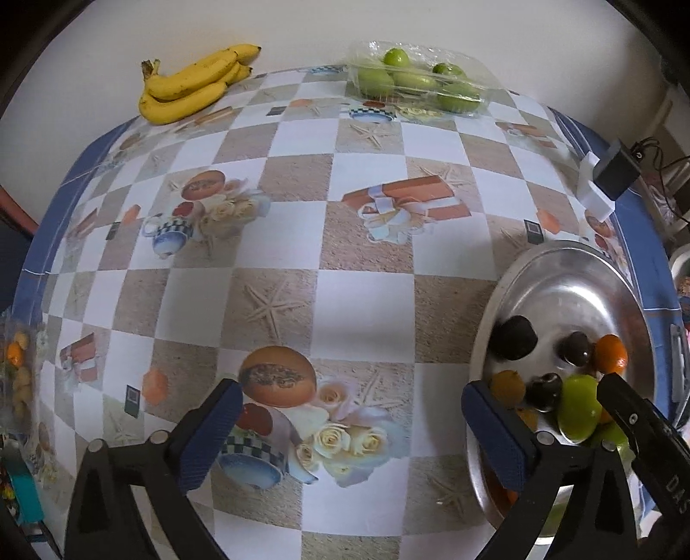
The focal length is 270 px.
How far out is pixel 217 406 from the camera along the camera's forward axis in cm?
8.5

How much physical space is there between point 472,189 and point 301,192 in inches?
6.01

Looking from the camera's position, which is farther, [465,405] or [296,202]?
[296,202]

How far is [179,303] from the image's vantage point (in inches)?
7.13

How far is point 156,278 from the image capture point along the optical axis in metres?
0.19

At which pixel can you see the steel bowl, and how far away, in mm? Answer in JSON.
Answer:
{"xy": [574, 276], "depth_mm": 166}

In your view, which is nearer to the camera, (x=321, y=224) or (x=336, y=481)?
(x=336, y=481)

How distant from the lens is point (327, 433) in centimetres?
15.1

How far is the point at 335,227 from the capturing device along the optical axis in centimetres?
19.6

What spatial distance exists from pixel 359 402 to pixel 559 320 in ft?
0.56

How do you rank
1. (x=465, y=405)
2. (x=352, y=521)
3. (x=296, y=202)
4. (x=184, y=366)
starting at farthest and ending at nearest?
(x=296, y=202), (x=184, y=366), (x=352, y=521), (x=465, y=405)

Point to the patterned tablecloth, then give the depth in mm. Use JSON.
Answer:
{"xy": [302, 181], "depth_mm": 212}

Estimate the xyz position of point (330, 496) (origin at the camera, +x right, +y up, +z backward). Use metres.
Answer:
(-0.012, -0.123, -0.137)

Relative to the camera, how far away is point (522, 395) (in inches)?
5.39

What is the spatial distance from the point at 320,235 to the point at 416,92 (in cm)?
22.5

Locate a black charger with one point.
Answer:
(615, 170)

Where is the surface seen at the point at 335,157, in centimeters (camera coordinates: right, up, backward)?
(-1.3, 13.7, -22.1)

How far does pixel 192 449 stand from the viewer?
0.06 meters

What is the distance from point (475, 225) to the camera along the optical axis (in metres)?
0.19

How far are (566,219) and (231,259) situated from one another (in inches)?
12.77
